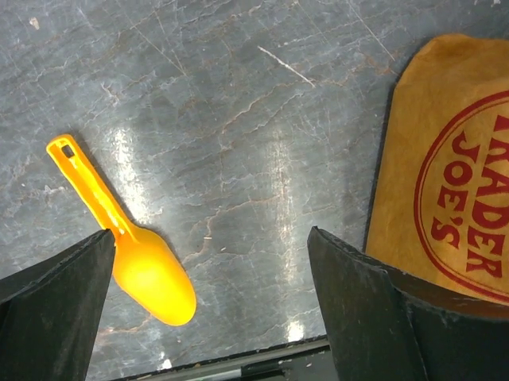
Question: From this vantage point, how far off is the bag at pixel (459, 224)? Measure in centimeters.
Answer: about 27.8cm

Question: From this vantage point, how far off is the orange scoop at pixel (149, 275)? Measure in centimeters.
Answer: about 32.4cm

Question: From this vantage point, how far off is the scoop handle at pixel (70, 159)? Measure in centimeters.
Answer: about 31.1cm

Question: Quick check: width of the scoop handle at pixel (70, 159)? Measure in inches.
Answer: about 1.0in

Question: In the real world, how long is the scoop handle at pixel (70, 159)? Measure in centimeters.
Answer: about 10.4cm

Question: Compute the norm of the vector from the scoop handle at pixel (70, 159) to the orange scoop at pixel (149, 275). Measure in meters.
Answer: about 0.130m

